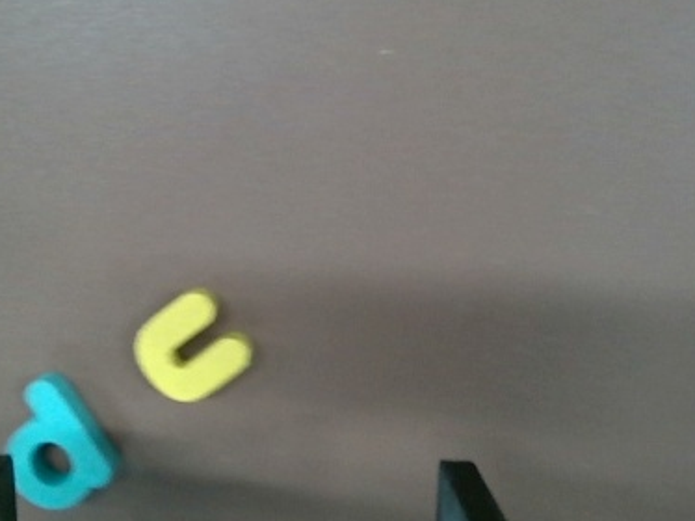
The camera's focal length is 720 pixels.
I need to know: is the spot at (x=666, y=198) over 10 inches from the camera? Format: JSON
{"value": false}
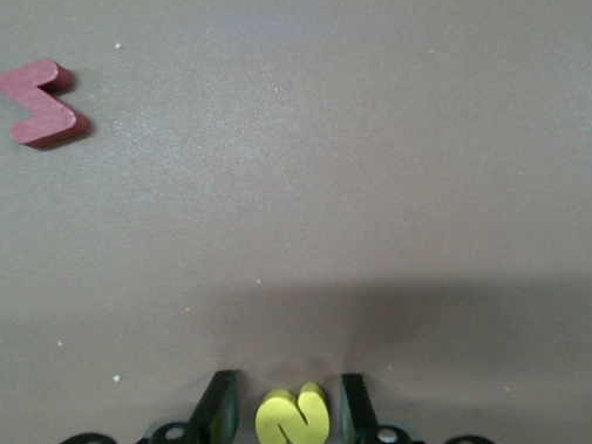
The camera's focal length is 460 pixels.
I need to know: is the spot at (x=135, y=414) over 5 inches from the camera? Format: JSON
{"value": true}
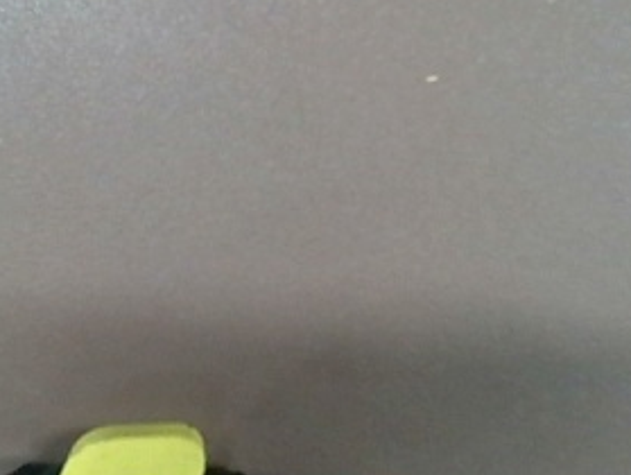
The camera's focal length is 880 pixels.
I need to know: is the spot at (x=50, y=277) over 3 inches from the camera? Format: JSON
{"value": true}
